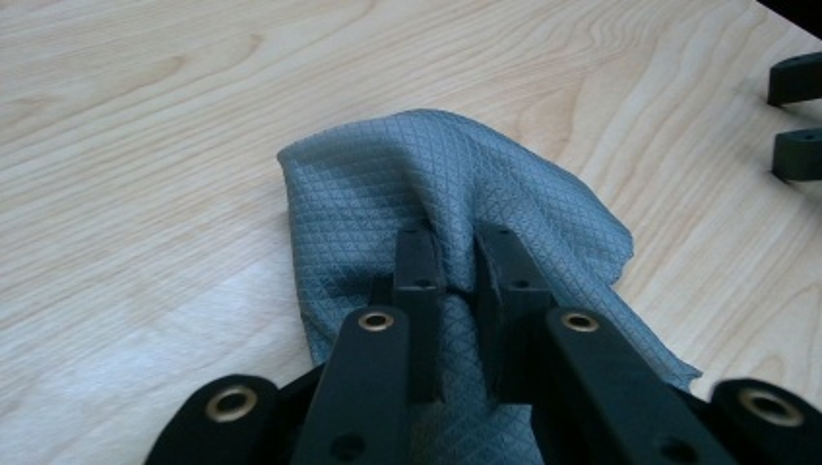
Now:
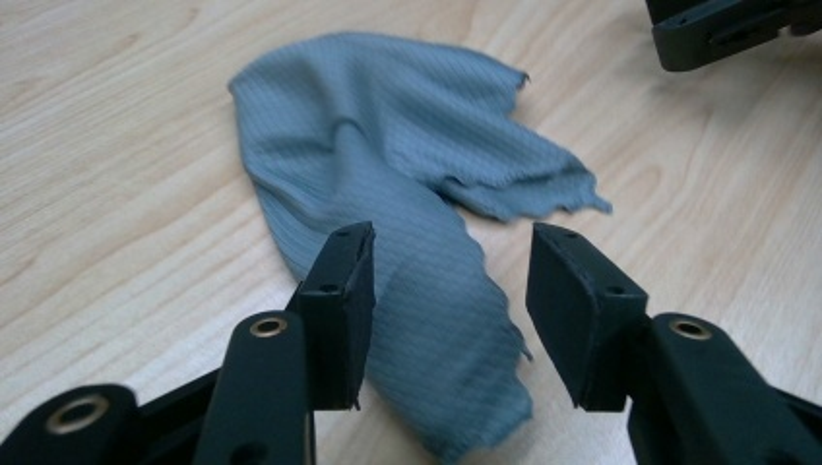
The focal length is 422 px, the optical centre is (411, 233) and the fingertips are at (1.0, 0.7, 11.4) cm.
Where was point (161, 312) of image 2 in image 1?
out of view
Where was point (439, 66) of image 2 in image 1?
[550, 199]
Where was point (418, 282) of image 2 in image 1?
out of view
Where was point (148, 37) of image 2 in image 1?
[197, 65]
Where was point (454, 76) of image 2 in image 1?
[565, 218]
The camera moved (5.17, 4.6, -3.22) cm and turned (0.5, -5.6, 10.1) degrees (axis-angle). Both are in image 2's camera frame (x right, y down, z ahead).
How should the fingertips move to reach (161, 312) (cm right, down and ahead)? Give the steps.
Match in image 1: out of view, so can't triangulate
Depth ≈ 13.0 cm
Right of the camera = (x - centre x) · depth / focal length = (161 - 411) · 13.0 / 422 = -7.7 cm
Down from the camera = (y - centre y) · depth / focal length = (312 - 233) · 13.0 / 422 = 2.4 cm
Offset = (right, down, depth) - fingertips = (-7.7, 2.4, 13.0) - (1.0, 0.7, 11.4) = (-8.7, 1.7, 1.6) cm
Would the fingertips close on that exact spot? no
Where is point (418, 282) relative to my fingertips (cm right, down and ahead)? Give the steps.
Match in image 1: out of view, so can't triangulate
Depth ≈ 10.2 cm
Right of the camera = (x - centre x) · depth / focal length = (418 - 411) · 10.2 / 422 = 0.2 cm
Down from the camera = (y - centre y) · depth / focal length = (282 - 233) · 10.2 / 422 = 1.2 cm
Offset = (right, down, depth) - fingertips = (0.2, 1.2, 10.2) - (1.0, 0.7, 11.4) = (-0.8, 0.5, -1.2) cm
Would the fingertips close on that exact spot? yes
